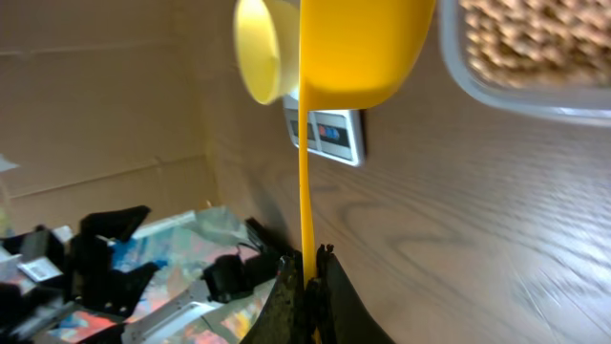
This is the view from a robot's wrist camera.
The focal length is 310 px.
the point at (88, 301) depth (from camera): 35.7 cm.
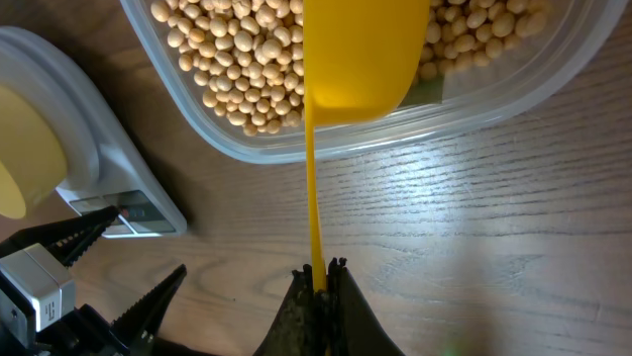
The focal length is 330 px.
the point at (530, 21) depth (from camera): 10.2 cm.
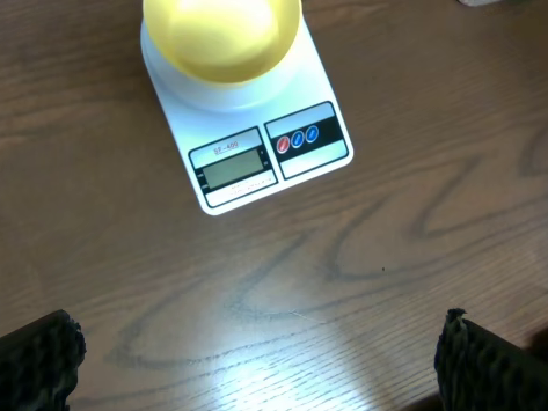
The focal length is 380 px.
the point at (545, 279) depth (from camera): 39.3 cm.
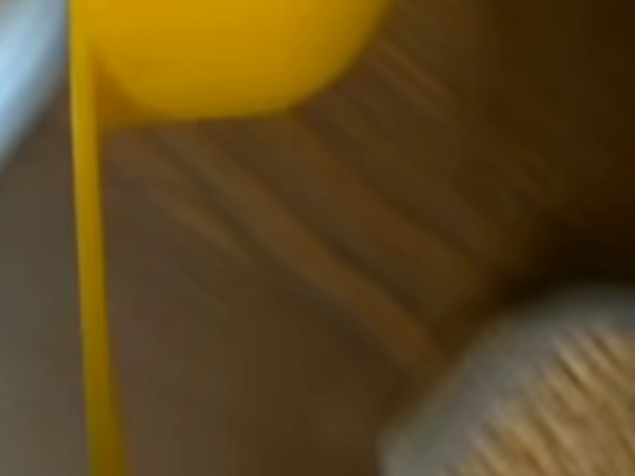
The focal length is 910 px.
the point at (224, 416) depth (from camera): 32.4 cm.
